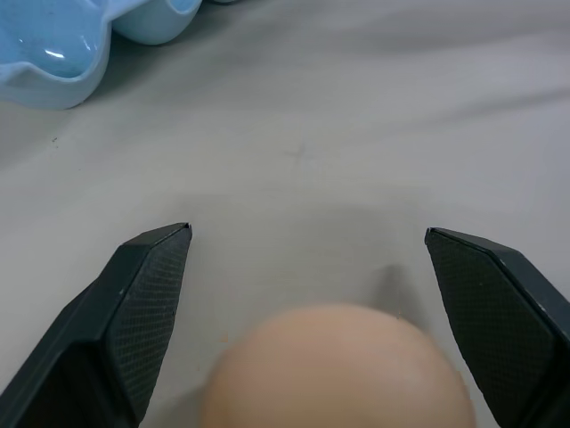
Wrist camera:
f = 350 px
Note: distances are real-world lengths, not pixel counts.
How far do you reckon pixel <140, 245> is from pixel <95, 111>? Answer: 97 millimeters
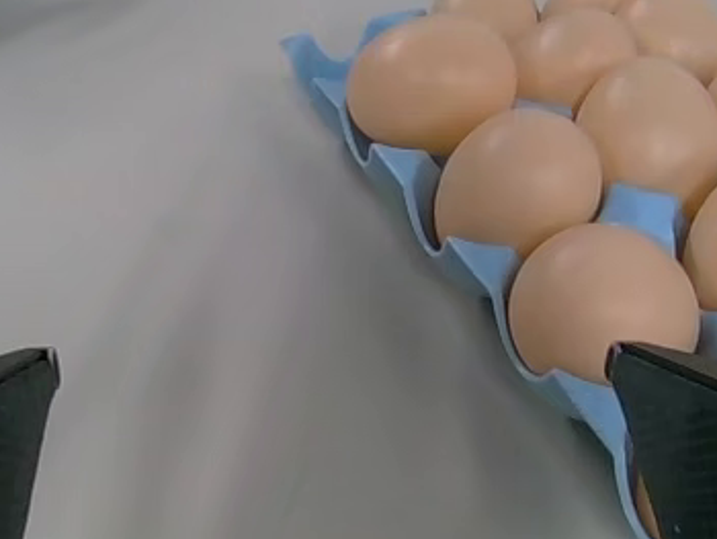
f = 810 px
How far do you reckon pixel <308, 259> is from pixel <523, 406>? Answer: 65 millimeters
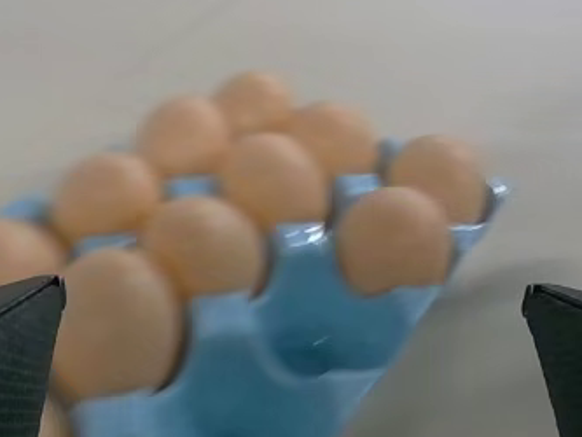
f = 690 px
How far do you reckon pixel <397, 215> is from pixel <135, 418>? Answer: 121 millimeters
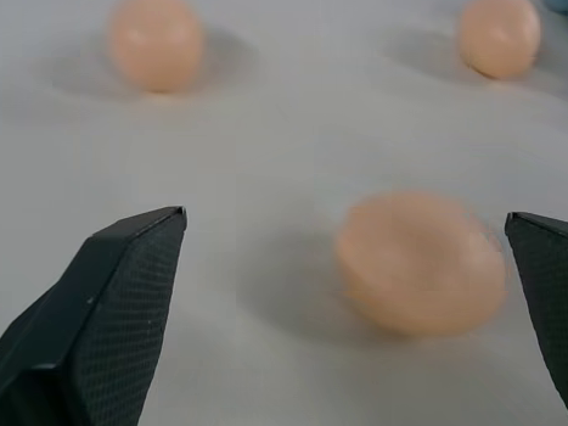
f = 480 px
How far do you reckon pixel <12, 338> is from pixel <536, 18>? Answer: 264 millimeters
